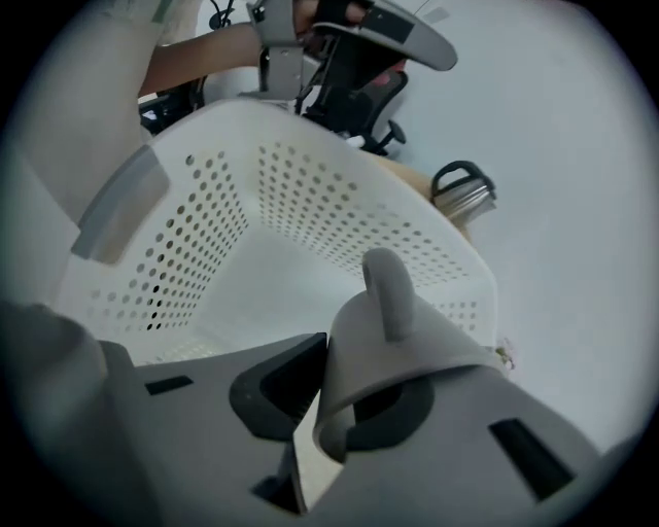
### Tell me how far into the scene the spot at pixel (453, 157) sits, measured from the camera.
a. 60.4 centimeters
b. 130.7 centimeters
a

### Does the spot at pixel (441, 134) appear deeper in the image than the spot at pixel (351, 134)?
a. No
b. Yes
a

### distance from camera to the spot at pixel (424, 144)?
a. 150.9 centimeters
b. 305.4 centimeters
c. 36.9 centimeters
d. 74.6 centimeters
d

### How distant is the spot at pixel (400, 172) from the spot at pixel (424, 144)?
a. 37.4 centimeters
b. 53.4 centimeters
b

### Could you check which is nearer to the camera, the spot at pixel (428, 166) or the spot at pixel (400, 172)?
a. the spot at pixel (400, 172)
b. the spot at pixel (428, 166)
a

### Camera distance of the spot at pixel (450, 141)?
a. 27.8 centimeters
b. 6.2 centimeters
c. 13.1 centimeters
d. 59.2 centimeters
d

### If you stretched a string from the spot at pixel (453, 157) straight to the spot at pixel (351, 134), how long would it be?
a. 42.6 centimeters
b. 67.3 centimeters
b

